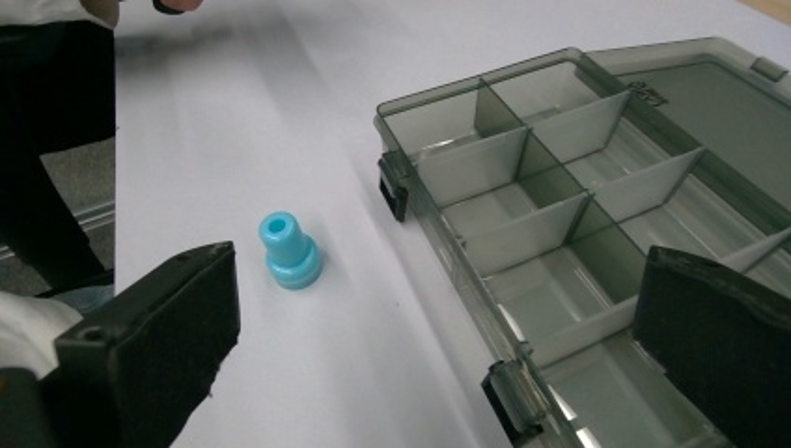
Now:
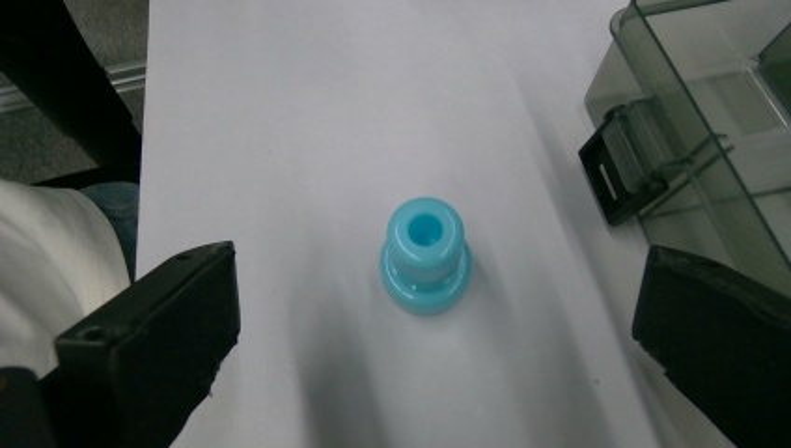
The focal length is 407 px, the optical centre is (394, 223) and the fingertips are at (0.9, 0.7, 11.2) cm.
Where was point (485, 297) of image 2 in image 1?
[334, 273]
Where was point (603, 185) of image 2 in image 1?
[388, 200]
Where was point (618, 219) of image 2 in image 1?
[399, 217]
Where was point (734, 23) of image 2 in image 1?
[438, 120]
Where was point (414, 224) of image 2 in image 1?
[272, 224]
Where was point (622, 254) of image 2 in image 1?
[411, 239]
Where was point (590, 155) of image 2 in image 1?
[382, 186]
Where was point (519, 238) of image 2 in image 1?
[352, 238]
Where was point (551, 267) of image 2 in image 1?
[370, 250]
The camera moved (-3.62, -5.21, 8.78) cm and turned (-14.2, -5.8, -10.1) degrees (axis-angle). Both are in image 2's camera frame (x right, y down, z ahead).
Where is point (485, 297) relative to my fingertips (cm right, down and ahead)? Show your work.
In image 1: (334, 273)
Lens distortion: small
Without the rotation = (334, 273) rotated by (14.2, 5.8, 10.1) degrees = (377, 164)
Disparity in y = 164 - 297 = -133 px
Pixels from centre = 164 - 223 = -59 px
Depth = (focal length * move down - pixels from centre * move ahead) / disparity = (407 * (-5.21) - (-59) * 8.78) / (-133) = (-2120.47 - (-518.02)) / (-133) = -1602.45 / (-133) = 12.0 cm
Right of the camera = (x - centre x) * depth / focal length = (485 - 394) * 12.0 / 407 = 2.7 cm
Down from the camera = (y - centre y) * depth / focal length = (297 - 223) * 12.0 / 407 = 2.2 cm
Offset = (right, down, depth) - fingertips = (2.7, 2.2, 12.0) - (0.9, 0.7, 11.2) = (1.8, 1.5, 0.8) cm
If I closed now, would that point be between the fingertips? maybe
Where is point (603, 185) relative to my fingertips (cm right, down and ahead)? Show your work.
In image 1: (388, 200)
Lens distortion: small
Without the rotation = (388, 200) rotated by (14.2, 5.8, 10.1) degrees = (444, 98)
Disparity in x = 444 - 603 = -159 px
Pixels from centre = 444 - 394 = 50 px
Depth = (focal length * move right - pixels from centre * move ahead) / disparity = (407 * (-3.62) - 50 * 8.78) / (-159) = (-1473.34 - 439) / (-159) = -1912.34 / (-159) = 12.0 cm
Right of the camera = (x - centre x) * depth / focal length = (603 - 394) * 12.0 / 407 = 6.2 cm
Down from the camera = (y - centre y) * depth / focal length = (185 - 223) * 12.0 / 407 = -1.1 cm
Offset = (right, down, depth) - fingertips = (6.2, -1.1, 12.0) - (0.9, 0.7, 11.2) = (5.3, -1.8, 0.8) cm
If I closed now, would that point be between the fingertips? no
